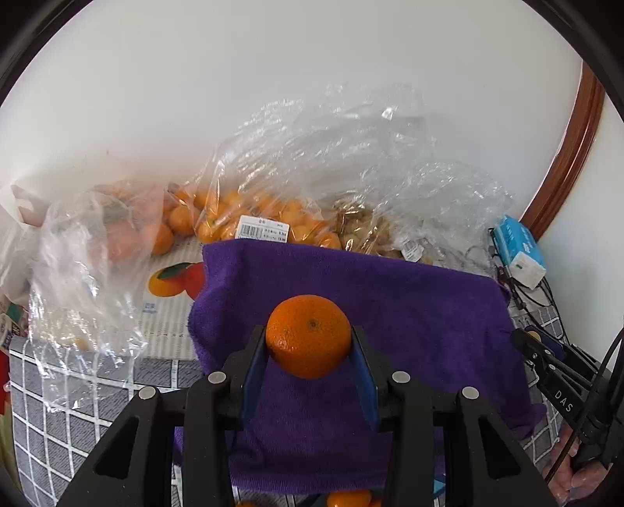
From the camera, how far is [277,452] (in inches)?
5.50

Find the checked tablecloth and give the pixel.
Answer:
(39, 421)

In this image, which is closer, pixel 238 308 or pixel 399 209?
pixel 238 308

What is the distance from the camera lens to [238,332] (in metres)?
0.188

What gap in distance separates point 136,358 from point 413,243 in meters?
0.313

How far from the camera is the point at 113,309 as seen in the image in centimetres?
15.8

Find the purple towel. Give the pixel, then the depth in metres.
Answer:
(390, 312), 0.237 metres

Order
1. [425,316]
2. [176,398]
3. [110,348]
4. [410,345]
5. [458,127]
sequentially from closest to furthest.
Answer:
1. [176,398]
2. [110,348]
3. [410,345]
4. [425,316]
5. [458,127]

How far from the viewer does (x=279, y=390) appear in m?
0.172

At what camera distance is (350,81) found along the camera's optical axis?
0.220 m

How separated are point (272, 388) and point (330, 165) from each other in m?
0.243

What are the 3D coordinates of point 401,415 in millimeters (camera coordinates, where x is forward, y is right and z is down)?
(60, 28, 44)

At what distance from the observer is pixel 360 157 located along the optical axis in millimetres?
264

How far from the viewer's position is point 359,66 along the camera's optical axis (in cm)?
20.4

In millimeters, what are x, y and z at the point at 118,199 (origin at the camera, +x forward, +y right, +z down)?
(197, -211, -79)

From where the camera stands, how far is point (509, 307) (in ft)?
0.909

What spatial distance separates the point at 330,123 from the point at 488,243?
381 millimetres

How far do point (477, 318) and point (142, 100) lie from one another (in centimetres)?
50.5
